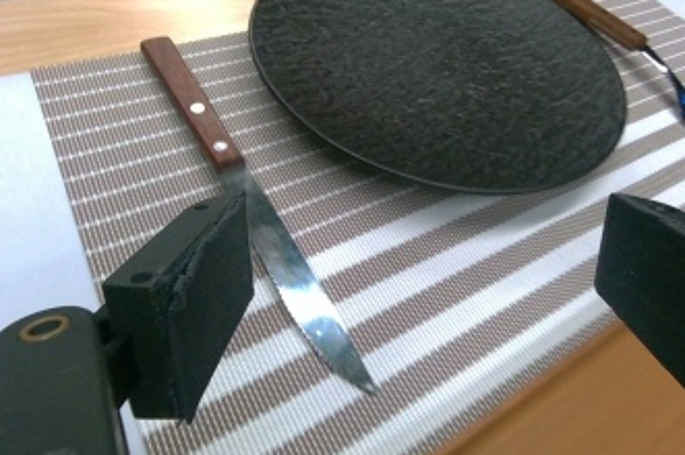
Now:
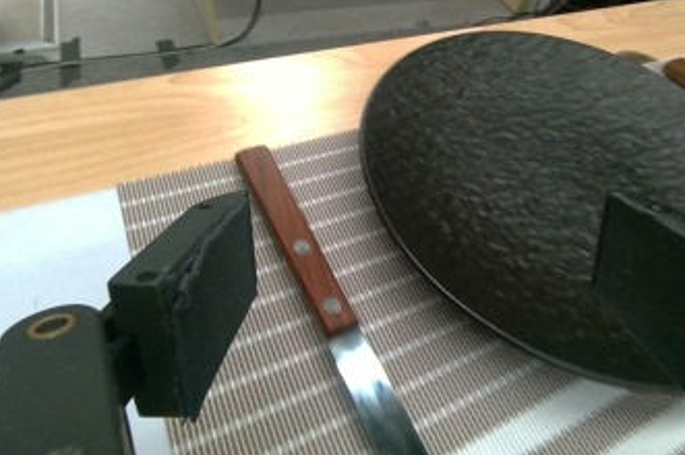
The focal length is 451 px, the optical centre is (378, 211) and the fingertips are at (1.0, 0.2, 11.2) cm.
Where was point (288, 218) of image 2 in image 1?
[187, 89]
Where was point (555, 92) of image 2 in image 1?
out of view
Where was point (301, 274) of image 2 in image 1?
[196, 127]
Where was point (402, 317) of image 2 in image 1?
[286, 163]
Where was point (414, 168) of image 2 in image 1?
[299, 50]
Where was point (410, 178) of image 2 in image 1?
[295, 57]
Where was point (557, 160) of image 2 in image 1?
[430, 50]
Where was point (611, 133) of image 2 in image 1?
[479, 30]
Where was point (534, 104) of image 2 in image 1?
[413, 7]
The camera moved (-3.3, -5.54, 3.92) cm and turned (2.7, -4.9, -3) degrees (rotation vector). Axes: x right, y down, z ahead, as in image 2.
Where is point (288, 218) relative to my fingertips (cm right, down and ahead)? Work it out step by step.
In image 1: (187, 89)
Lens distortion: small
Without the rotation = (187, 89) rotated by (-2.7, 4.9, 3) degrees = (239, 107)
Disparity in y = 107 - 218 = -111 px
Pixels from centre = 107 - 211 = -104 px
Depth = (focal length * move down - pixels from centre * move ahead) / disparity = (451 * (-5.54) - (-104) * 3.92) / (-111) = (-2498.54 - (-407.68)) / (-111) = -2090.86 / (-111) = 18.8 cm
Right of the camera = (x - centre x) * depth / focal length = (288 - 378) * 18.8 / 451 = -3.8 cm
Down from the camera = (y - centre y) * depth / focal length = (218 - 211) * 18.8 / 451 = 0.3 cm
From the fingertips = (right, down, depth) - fingertips = (-3.8, 0.3, 18.8) - (1.0, 0.2, 11.2) = (-4.8, 0.1, 7.6) cm
Between the fingers? no
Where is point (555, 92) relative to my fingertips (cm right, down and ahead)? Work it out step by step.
In image 1: out of view, so can't triangulate
Estimated depth: about 25.7 cm
Right of the camera = (x - centre x) * depth / focal length = (555 - 378) * 25.7 / 451 = 10.1 cm
Down from the camera = (y - centre y) * depth / focal length = (92 - 211) * 25.7 / 451 = -6.8 cm
From the fingertips = (right, down, depth) - fingertips = (10.1, -6.8, 25.7) - (1.0, 0.2, 11.2) = (9.1, -7.0, 14.5) cm
Between the fingers? no
